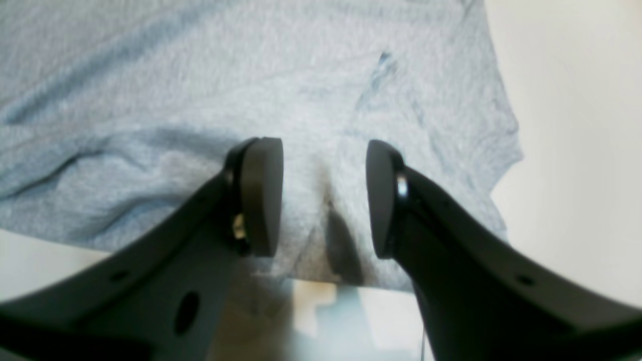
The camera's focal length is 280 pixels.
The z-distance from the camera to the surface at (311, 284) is 17.4 centimetres.
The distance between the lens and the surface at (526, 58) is 22.5 centimetres.
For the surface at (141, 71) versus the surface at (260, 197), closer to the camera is the surface at (260, 197).
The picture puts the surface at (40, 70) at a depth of 18.9 centimetres.
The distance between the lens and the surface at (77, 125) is 17.8 centimetres.
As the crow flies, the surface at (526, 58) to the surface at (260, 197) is 25.7 centimetres.
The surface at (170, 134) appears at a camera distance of 17.6 centimetres.
